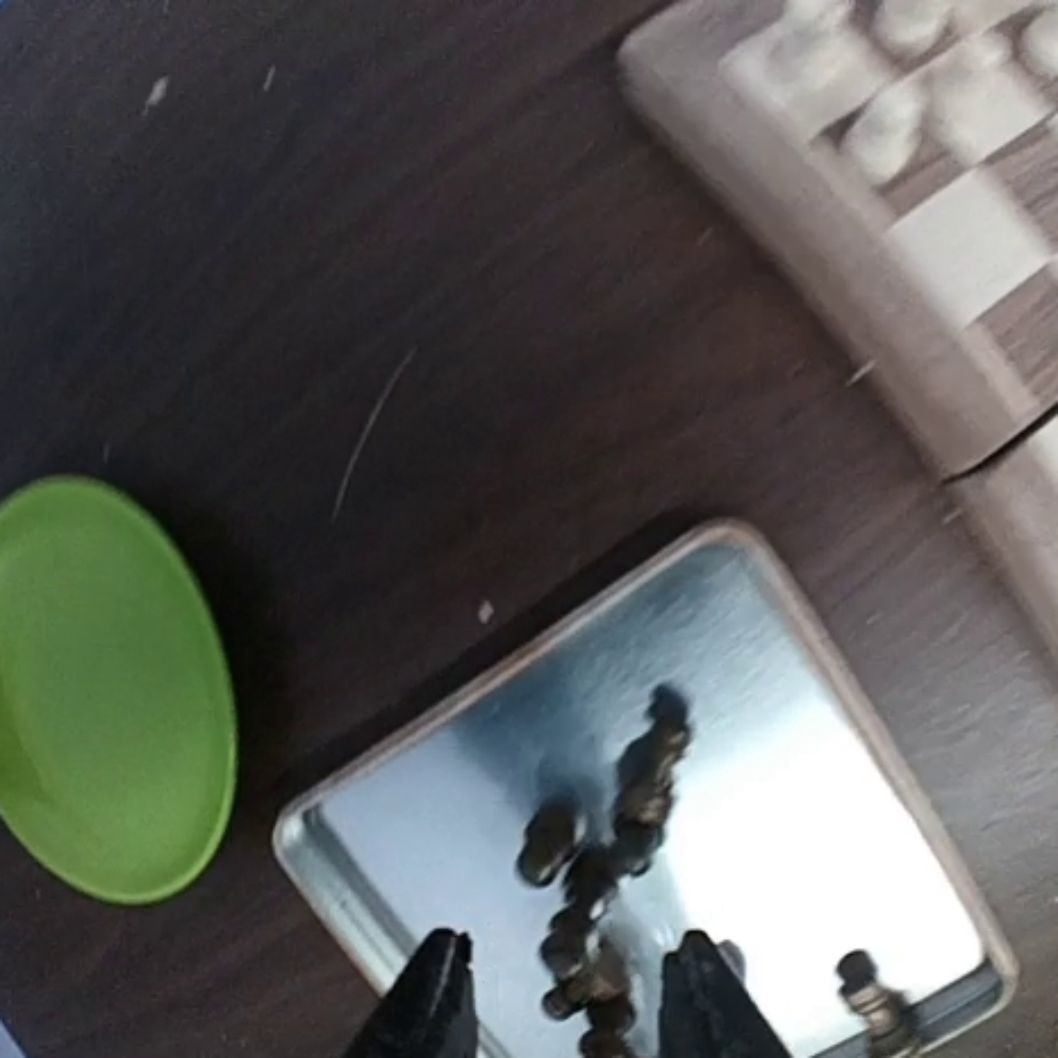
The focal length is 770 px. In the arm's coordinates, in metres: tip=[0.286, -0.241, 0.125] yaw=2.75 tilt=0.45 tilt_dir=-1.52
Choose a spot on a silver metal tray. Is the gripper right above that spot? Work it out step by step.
Silver metal tray: at (808, 854)
Going straight down, the gripper lands at: (650, 763)
Offset right in the image ≈ 0.045 m
Offset up in the image ≈ -0.029 m
Image right, in the arm's axes = (cos(yaw), sin(yaw)) = (cos(2.75), sin(2.75)) = (-0.924, 0.382)
Image up, in the arm's axes = (-sin(yaw), cos(yaw)) = (-0.382, -0.924)
Move = offset right × image right + offset up × image up = 0.045 × (-0.924, 0.382) + (-0.029) × (-0.382, -0.924) = (-0.031, 0.044) m
Goal = tip + move = (0.286, -0.241) + (-0.031, 0.044) = (0.255, -0.197) m
Distance to move = √((-0.031)² + 0.044²) = 0.054 m
Lined up (within 0.02 m)? 0.054 ≥ 0.02, so no
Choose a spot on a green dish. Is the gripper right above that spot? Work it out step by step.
Green dish: at (92, 681)
Going straight down, the gripper lands at: (650, 763)
Offset right in the image ≈ -0.201 m
Offset up in the image ≈ 0.009 m
Image right, in the arm's axes = (cos(yaw), sin(yaw)) = (cos(2.75), sin(2.75)) = (-0.924, 0.382)
Image up, in the arm's axes = (-sin(yaw), cos(yaw)) = (-0.382, -0.924)
Move = offset right × image right + offset up × image up = -0.201 × (-0.924, 0.382) + 0.009 × (-0.382, -0.924) = (0.182, -0.085) m
Goal = tip + move = (0.286, -0.241) + (0.182, -0.085) = (0.468, -0.326) m
Distance to move = √(0.182² + (-0.085)²) = 0.201 m
Lined up (within 0.02 m)? 0.201 ≥ 0.02, so no
